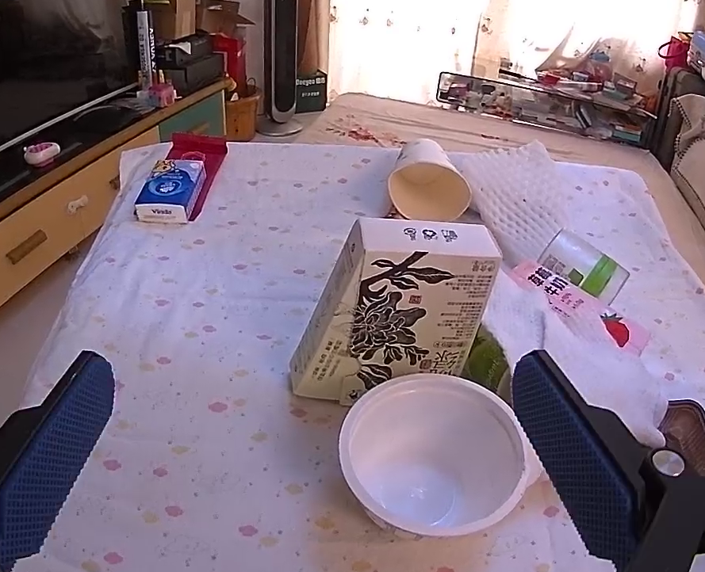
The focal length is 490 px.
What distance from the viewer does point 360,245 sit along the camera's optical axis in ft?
0.780

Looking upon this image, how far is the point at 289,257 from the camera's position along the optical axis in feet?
1.376

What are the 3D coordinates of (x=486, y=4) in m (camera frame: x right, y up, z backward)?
(0.830, 1.614, -2.444)

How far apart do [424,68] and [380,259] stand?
2.837 meters

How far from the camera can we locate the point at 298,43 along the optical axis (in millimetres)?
2510

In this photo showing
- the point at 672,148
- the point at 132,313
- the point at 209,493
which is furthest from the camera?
the point at 672,148

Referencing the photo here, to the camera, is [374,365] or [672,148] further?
[672,148]

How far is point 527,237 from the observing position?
432mm

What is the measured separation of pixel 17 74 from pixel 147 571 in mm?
1699

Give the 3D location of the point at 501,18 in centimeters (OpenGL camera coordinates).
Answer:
(92.2, 154.0, -247.7)

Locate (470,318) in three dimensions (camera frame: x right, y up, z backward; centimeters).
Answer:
(6.4, -1.9, -26.1)

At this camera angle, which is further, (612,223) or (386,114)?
(386,114)

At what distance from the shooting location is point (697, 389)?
1.032 ft

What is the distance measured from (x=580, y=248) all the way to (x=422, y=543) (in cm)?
25.2

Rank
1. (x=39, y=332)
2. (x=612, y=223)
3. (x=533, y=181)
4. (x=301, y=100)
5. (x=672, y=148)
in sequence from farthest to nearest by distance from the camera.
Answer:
(x=301, y=100) > (x=672, y=148) > (x=39, y=332) > (x=612, y=223) > (x=533, y=181)

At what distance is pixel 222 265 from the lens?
401 mm

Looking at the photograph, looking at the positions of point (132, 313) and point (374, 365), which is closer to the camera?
point (374, 365)

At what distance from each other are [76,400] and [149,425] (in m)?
0.209

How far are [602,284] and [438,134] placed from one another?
1956 mm

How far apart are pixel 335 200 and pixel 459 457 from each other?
12.19 inches

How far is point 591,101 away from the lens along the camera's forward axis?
7.518 feet

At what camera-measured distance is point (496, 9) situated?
2446 millimetres

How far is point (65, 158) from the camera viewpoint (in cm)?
129.9
